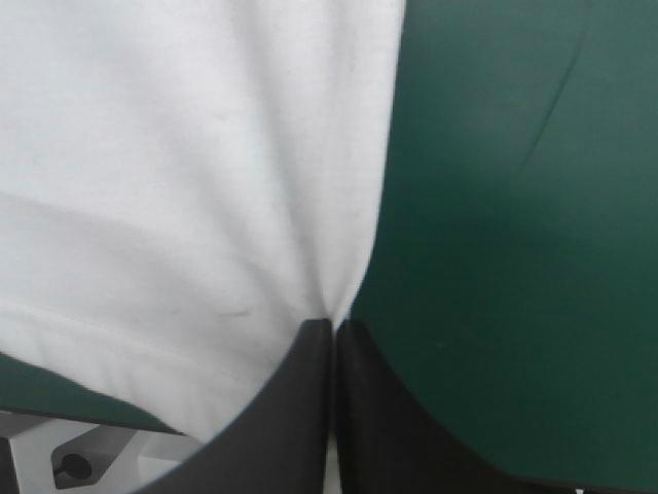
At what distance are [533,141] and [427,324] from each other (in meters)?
0.067

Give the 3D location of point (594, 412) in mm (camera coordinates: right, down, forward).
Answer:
(90, 63, 172)

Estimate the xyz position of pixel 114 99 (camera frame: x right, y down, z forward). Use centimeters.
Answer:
(-6.5, -3.8, 15.7)

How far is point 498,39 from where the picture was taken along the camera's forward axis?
0.468 feet

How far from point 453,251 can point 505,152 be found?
0.034m

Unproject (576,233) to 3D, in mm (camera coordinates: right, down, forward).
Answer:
(75, 3, 155)

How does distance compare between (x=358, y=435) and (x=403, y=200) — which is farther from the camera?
(x=403, y=200)

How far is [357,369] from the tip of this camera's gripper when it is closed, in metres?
0.030

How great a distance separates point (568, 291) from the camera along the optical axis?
0.529 feet

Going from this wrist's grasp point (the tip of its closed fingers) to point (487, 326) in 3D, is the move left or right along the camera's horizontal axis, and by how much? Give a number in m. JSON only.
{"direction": "right", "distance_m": 0.052}

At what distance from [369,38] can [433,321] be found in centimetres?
9.2

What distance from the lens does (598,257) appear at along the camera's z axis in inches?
6.17

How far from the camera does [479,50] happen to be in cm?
14.4

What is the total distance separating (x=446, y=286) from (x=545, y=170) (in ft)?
0.154

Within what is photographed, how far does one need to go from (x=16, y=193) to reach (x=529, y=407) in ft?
0.604

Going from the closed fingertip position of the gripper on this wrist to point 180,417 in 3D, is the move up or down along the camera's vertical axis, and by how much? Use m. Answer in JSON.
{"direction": "down", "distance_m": 0.035}

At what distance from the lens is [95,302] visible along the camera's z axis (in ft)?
0.567

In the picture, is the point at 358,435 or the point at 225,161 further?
the point at 225,161

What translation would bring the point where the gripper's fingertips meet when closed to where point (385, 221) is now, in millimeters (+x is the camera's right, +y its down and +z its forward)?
(17, -33, 40)

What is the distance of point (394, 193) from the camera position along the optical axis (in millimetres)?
159

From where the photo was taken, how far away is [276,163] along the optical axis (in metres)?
0.153

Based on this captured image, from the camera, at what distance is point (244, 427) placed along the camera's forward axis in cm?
7.5

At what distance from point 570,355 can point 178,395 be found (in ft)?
0.432

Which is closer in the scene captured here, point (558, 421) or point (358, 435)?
point (358, 435)

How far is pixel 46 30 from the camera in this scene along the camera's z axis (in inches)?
6.00
